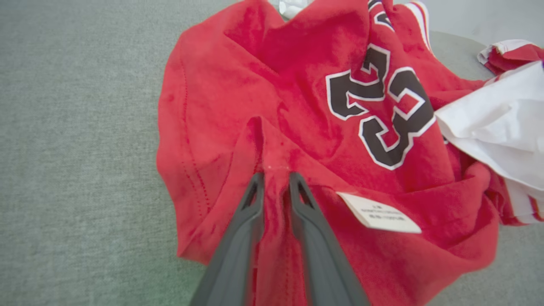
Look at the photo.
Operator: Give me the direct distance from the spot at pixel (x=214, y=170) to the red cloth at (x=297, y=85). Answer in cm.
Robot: About 9.2 centimetres
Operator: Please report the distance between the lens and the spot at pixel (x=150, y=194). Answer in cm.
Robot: About 11.0 centimetres
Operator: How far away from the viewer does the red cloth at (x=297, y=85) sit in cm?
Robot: About 16.1 centimetres
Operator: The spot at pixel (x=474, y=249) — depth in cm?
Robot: About 10.1 centimetres
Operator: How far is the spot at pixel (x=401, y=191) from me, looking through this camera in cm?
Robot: About 13.6 centimetres
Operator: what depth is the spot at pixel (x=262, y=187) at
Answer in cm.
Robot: About 8.9 centimetres
